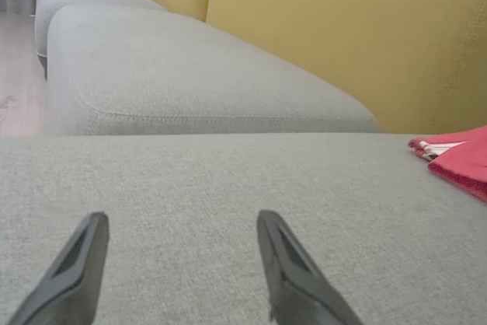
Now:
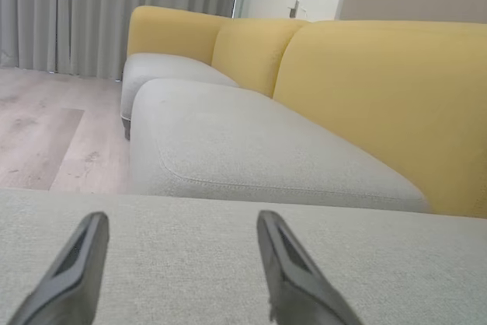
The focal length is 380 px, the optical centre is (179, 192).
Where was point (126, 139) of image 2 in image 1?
[44, 79]
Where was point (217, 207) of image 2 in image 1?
[146, 143]
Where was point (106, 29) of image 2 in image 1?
out of view
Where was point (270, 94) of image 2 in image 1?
[202, 18]
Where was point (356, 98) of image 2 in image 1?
[296, 14]
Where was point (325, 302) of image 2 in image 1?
on the gripper
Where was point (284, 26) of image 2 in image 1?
out of view
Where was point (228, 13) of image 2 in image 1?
out of view
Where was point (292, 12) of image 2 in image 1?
out of view
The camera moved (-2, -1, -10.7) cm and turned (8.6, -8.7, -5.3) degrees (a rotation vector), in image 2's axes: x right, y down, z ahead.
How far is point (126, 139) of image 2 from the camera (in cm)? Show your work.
Same point in image 1: (44, 79)
Lens distortion: small
Without the rotation = (44, 79) rotated by (-8.6, 8.7, 5.3) degrees = (117, 133)
Disparity in x = 117 − 126 = -9 px, too small to triangulate
Depth ≈ 187.1 cm
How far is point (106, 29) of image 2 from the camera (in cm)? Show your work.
Same point in image 1: out of view, so can't triangulate
Depth ≈ 337.0 cm
